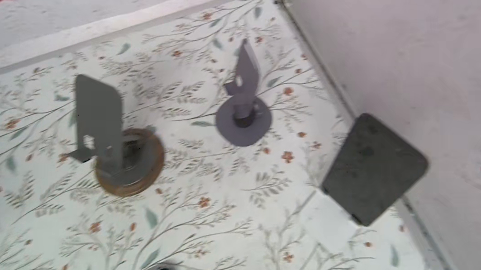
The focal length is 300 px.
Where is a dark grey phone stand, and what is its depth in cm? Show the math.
Position in the image: (118, 168)
Endpoints: (75, 102), (148, 186)
Size in pixels = sqrt((148 - 75)^2 + (186 - 102)^2) = 111 px
Actual size ≈ 13.2 cm
Distance = focal length * actual size / size in pixels = 300 * 13.2 / 111 = 35.7 cm
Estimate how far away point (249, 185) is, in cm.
41.4
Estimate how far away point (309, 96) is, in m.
0.48
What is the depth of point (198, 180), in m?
0.42
